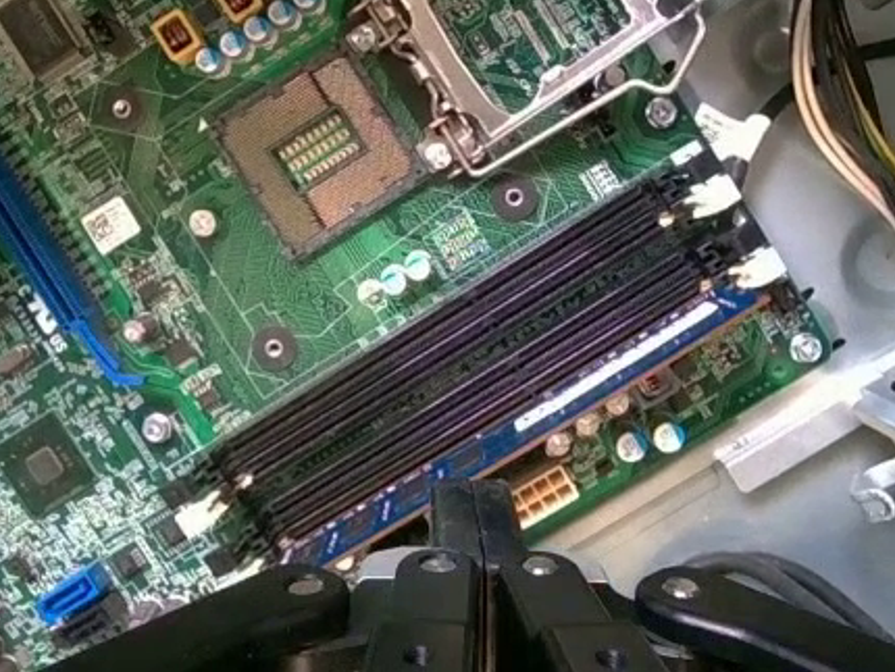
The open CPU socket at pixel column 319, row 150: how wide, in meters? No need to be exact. 0.04 meters
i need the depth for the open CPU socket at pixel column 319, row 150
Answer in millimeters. 216 millimeters
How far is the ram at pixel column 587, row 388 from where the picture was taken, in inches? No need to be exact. 8 inches
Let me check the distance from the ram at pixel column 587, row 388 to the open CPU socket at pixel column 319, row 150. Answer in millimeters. 91 millimeters
